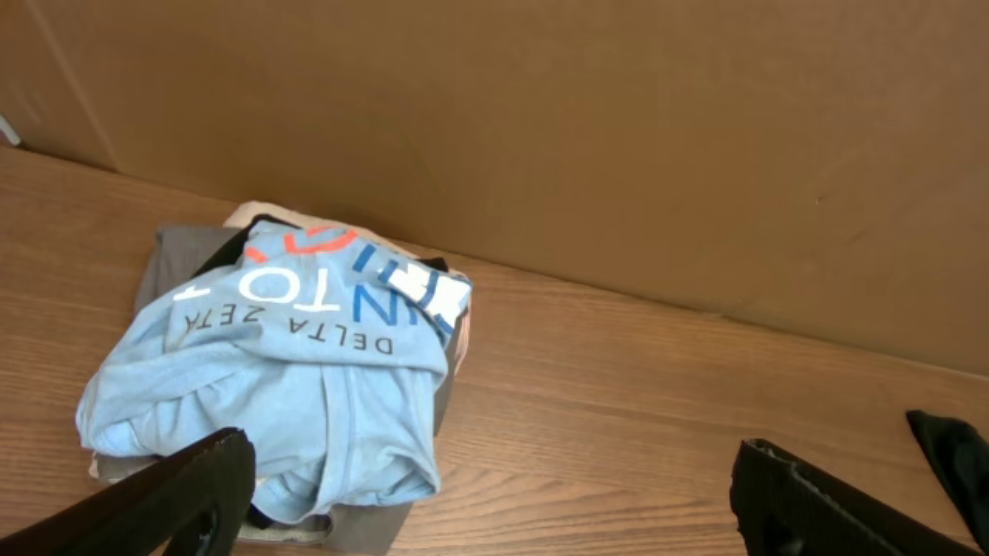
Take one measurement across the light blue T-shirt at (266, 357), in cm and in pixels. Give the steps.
Real span ≈ 21.8 cm
Endpoints: (144, 310), (432, 421)
Apparent span = √((432 − 144)² + (421 − 310)²) = 309 px
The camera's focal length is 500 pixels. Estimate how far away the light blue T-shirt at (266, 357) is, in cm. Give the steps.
Depth = focal length × real span ÷ apparent span = 500 × 21.8 ÷ 309 = 35.3 cm
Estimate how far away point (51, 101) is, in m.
0.47
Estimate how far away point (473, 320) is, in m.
0.61
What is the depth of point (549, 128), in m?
0.45
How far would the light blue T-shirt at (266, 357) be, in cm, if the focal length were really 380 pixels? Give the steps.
Depth = focal length × real span ÷ apparent span = 380 × 21.8 ÷ 309 = 26.8 cm
